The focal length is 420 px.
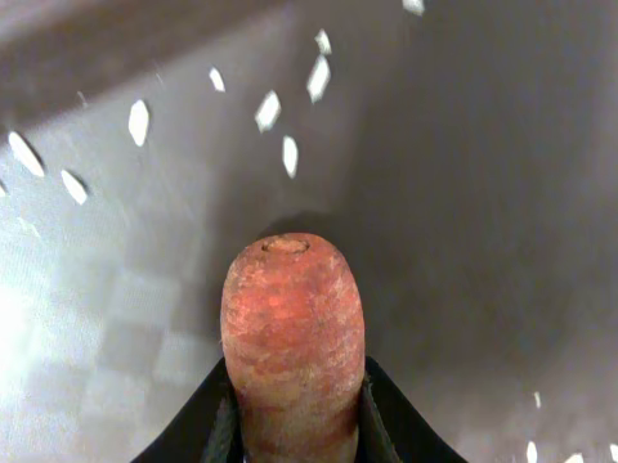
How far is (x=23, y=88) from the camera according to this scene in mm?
69

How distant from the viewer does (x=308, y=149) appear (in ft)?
0.28

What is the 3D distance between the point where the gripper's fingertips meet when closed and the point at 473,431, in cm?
6.3

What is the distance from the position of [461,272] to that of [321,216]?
0.04m

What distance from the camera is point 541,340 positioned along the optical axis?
0.383ft

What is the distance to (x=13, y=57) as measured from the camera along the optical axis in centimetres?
6.7

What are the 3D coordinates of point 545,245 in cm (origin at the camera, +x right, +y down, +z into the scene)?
(5.9, 0.3, 10.7)

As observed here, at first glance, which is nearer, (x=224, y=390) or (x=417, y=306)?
(x=224, y=390)

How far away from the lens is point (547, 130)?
97mm

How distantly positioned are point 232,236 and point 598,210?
3.62 inches

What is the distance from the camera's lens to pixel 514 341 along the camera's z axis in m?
0.12

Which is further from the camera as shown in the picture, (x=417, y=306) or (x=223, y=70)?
(x=417, y=306)

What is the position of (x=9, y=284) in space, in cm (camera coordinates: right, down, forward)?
(-5.8, 1.0, 7.8)

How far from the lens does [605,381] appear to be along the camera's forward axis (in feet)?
0.42

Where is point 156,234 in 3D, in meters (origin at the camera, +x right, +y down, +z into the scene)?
(-0.031, 0.001, 0.082)

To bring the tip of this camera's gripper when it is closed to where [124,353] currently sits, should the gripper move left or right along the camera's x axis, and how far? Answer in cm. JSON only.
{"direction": "left", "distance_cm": 3.5}

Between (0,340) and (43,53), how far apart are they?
5.6 cm

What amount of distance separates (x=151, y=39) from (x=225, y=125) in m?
0.02

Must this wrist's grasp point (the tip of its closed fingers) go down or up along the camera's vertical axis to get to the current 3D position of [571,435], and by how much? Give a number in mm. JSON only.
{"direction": "down", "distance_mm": 30}

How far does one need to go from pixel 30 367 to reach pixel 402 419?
75mm

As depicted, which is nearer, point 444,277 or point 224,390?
point 224,390

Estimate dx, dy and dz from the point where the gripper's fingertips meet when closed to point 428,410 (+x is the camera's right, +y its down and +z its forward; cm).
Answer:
(3.7, 1.5, 1.9)

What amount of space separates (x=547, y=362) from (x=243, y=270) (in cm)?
9.5

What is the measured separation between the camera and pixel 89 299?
83 mm

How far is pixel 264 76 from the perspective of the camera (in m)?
0.08
